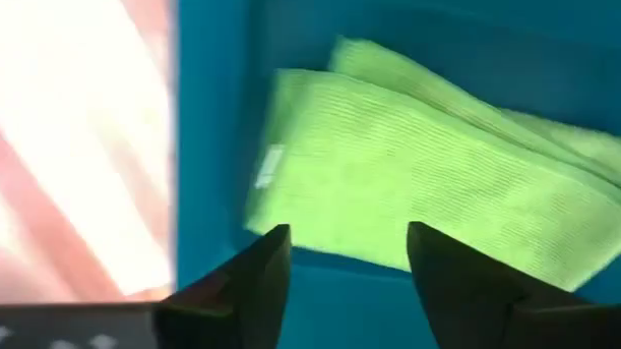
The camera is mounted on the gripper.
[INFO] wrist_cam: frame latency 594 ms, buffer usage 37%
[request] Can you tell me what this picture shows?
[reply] A folded light green cloth lies on a blue surface, with a pink and white striped area on the left and two dark gripper fingers at the bottom.
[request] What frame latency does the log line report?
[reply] 594 ms
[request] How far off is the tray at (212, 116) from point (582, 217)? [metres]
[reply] I get 0.20 metres.
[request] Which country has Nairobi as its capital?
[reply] Nairobi is the capital of Kenya.
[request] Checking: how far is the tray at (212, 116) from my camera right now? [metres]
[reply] Maybe 0.16 metres.
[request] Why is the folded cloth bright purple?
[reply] The folded cloth isn't purple; it's light green.
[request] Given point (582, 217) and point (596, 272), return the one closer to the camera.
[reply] Point (582, 217) sits closer.
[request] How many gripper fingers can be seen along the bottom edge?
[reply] Two dark gripper fingers are visible.
